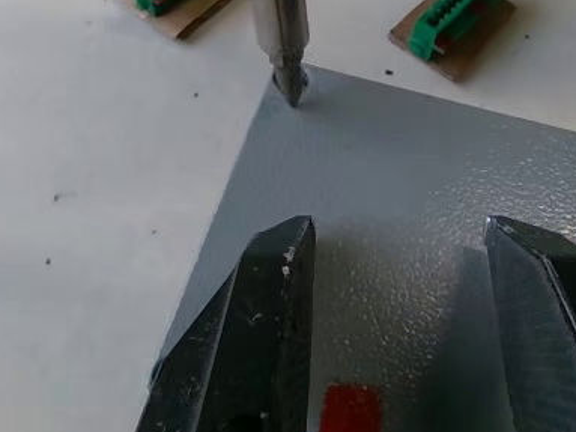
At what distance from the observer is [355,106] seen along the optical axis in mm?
116

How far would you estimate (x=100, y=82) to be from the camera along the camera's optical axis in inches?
7.53

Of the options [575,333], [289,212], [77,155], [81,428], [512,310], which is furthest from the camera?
[77,155]

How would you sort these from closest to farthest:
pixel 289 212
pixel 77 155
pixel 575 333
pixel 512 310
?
pixel 575 333 → pixel 512 310 → pixel 289 212 → pixel 77 155

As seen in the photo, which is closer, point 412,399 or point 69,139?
point 412,399

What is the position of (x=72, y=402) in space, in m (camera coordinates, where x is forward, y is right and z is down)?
(0.148, -0.051, 0.044)

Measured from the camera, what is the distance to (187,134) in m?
0.183

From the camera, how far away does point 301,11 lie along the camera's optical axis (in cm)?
11.0

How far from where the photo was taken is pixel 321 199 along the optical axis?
108mm

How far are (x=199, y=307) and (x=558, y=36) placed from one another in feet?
0.557

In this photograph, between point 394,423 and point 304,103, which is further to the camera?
point 304,103

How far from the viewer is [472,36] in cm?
19.9

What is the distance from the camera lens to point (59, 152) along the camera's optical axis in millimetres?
179

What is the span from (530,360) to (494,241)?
24mm

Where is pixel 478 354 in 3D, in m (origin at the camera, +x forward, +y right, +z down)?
(0.093, 0.030, 0.022)

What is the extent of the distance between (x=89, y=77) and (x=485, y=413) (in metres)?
0.157

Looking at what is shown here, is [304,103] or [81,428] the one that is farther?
[81,428]

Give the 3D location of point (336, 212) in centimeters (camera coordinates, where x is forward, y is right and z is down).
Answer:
(10.7, 0.9, -0.1)

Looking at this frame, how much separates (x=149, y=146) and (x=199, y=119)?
0.057 ft

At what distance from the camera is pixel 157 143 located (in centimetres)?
18.1

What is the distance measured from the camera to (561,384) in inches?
2.60

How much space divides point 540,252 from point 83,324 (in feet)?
0.387

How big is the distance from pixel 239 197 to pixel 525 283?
0.173ft
